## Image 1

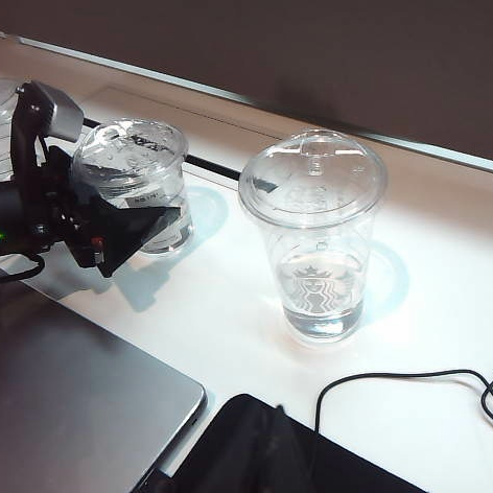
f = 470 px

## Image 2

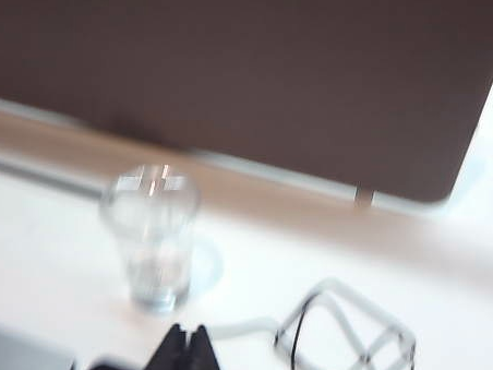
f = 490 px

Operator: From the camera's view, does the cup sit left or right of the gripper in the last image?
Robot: left
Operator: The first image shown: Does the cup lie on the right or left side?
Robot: left
